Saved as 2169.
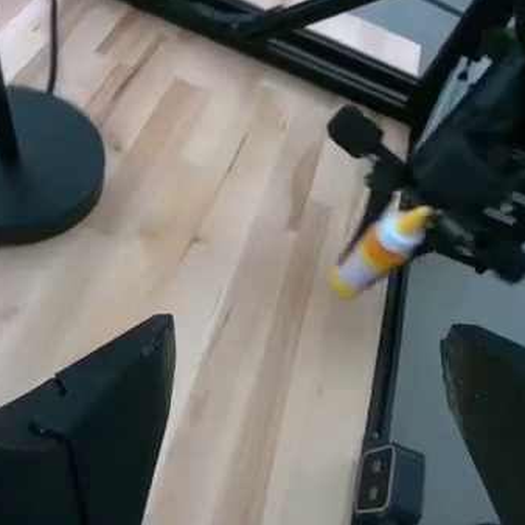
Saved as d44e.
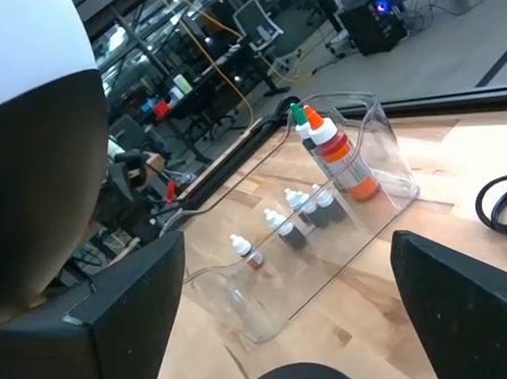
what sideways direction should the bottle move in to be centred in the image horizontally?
Left
